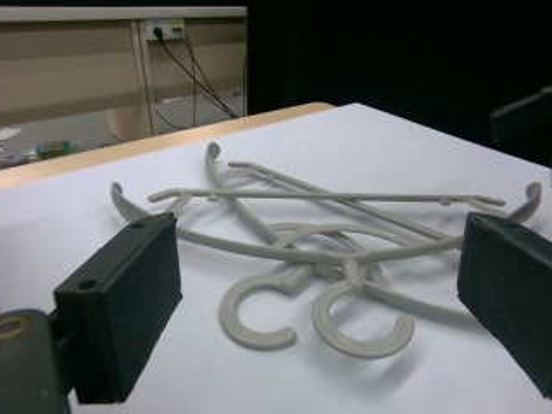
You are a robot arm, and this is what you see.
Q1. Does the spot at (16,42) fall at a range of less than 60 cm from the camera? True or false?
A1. False.

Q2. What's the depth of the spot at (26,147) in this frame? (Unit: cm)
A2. 196 cm.

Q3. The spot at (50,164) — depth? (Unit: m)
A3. 0.49 m.

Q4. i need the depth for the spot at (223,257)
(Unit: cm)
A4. 32 cm.

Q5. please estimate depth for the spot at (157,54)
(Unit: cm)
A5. 162 cm.

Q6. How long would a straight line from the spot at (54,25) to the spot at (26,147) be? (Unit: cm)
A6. 84 cm.

